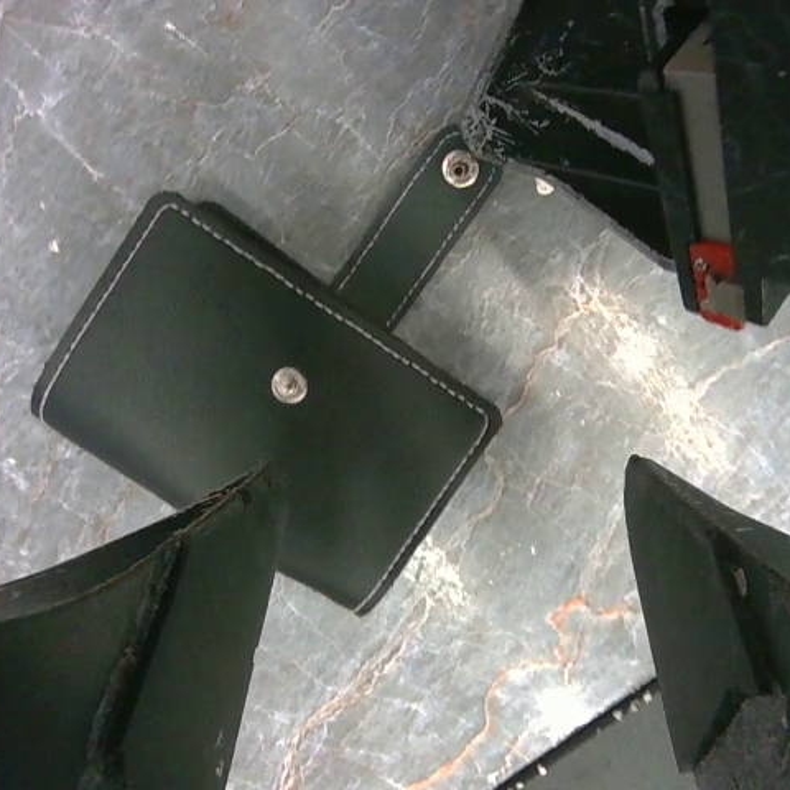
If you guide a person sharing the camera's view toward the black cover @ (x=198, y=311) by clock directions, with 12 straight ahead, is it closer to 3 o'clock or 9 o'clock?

9 o'clock

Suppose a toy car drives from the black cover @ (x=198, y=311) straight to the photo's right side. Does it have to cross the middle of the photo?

yes

